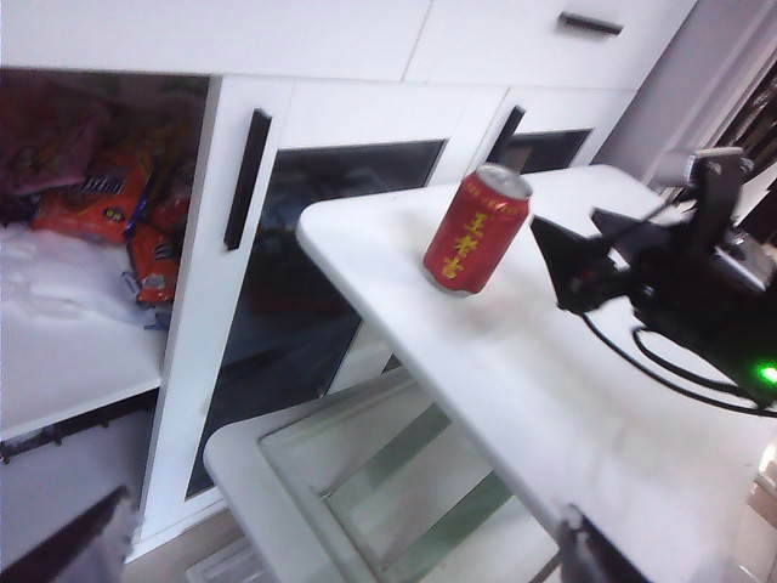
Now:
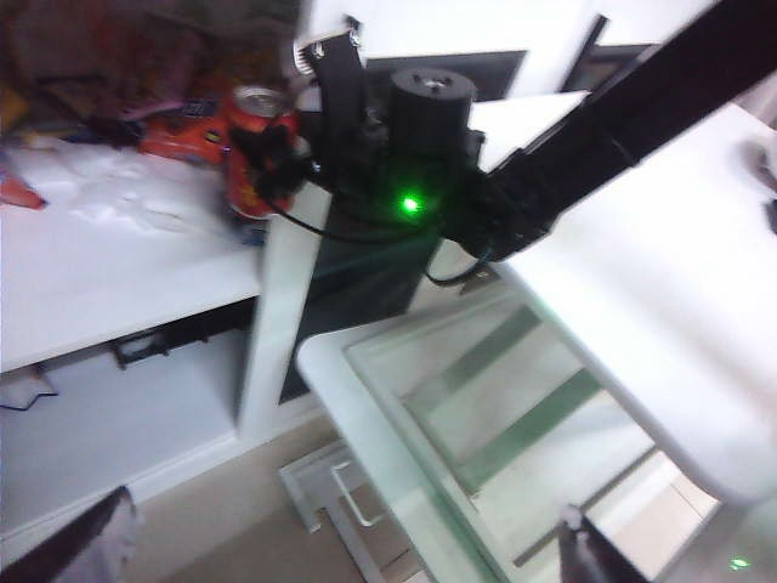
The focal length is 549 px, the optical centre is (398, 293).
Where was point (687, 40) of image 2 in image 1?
moved
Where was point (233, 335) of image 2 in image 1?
[138, 419]
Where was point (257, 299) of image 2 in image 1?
[160, 389]
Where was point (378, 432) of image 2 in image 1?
[293, 537]
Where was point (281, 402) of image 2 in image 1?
[187, 497]
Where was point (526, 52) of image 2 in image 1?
[447, 141]
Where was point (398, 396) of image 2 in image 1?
[317, 492]
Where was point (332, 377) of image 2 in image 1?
[243, 474]
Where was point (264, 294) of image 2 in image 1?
[167, 383]
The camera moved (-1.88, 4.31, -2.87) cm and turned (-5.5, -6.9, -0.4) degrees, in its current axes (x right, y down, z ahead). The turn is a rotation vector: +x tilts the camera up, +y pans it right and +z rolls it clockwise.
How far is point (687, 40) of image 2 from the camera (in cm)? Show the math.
Match in image 1: it moved, so can't triangulate
Estimated depth ≈ 28.0 cm
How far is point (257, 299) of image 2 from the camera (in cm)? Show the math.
Match in image 1: (160, 389)
Lens distortion: small
Corrected for the turn = (160, 389) rotated by (5.5, 6.9, 0.4) degrees = (237, 331)
Disparity in y = 331 - 299 = 32 px
Pixels from centre = 331 - 293 = 38 px
Depth = (focal length · move down - pixels from centre · move ahead) / disparity = (549 · 4.31 - 38 · (-2.87)) / 32 = (2366.19 - (-109.06)) / 32 = 2475.25 / 32 = 77.4 cm
